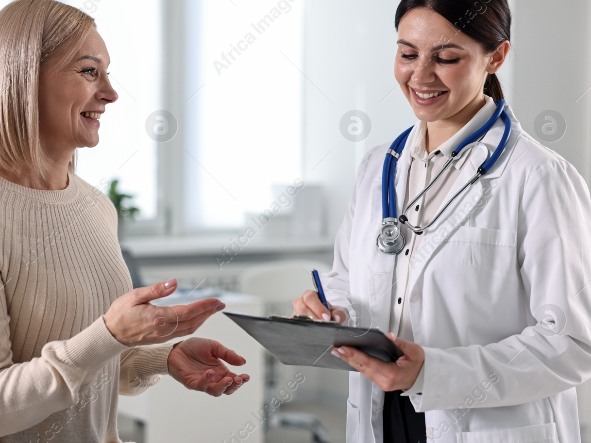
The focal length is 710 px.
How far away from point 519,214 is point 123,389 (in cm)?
87

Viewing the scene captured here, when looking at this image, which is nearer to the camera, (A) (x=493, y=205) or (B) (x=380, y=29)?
(A) (x=493, y=205)

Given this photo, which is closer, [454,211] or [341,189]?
[454,211]

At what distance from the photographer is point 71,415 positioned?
124cm

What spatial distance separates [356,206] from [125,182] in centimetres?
274

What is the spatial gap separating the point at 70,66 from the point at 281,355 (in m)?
0.67

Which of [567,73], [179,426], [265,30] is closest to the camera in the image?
[179,426]

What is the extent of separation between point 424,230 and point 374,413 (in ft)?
1.23

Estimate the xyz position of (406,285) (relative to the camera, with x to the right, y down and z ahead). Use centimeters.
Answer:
(21, 12, 136)

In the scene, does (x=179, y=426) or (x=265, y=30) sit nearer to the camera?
(x=179, y=426)

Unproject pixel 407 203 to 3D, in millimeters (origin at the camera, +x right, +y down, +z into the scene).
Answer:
(228, -38, 1455)

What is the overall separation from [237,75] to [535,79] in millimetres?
1752

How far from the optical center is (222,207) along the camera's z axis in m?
4.39

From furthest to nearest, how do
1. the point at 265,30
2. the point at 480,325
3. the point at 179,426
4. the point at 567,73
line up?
the point at 265,30, the point at 567,73, the point at 179,426, the point at 480,325

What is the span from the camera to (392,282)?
1.39 m

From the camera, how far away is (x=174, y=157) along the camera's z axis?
13.9ft

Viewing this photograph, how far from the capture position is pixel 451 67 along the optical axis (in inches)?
53.5

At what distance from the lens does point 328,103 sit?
4.41m

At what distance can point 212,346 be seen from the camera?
4.79 feet

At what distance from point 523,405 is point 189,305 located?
63 centimetres

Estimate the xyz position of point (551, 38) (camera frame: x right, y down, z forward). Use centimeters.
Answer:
(124, -89, 348)

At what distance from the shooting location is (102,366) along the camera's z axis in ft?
3.63

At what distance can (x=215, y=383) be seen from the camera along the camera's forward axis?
1401 millimetres
